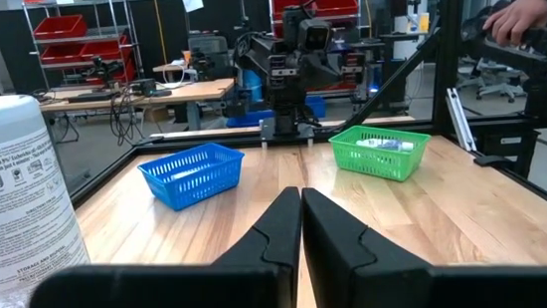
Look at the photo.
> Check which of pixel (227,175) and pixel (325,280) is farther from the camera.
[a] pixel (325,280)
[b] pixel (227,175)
b
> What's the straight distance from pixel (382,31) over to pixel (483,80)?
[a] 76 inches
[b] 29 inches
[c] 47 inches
a
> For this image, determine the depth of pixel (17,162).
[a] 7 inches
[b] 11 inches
b
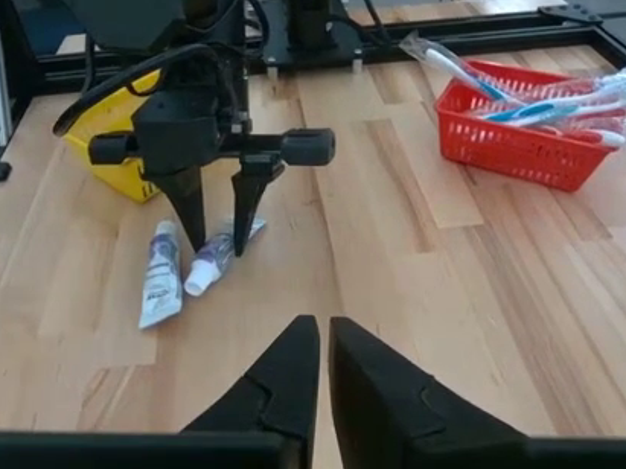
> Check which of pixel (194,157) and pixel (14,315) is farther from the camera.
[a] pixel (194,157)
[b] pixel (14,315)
b
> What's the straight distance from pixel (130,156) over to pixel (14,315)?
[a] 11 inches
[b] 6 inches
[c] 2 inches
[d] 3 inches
b
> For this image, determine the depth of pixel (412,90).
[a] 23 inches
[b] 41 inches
a
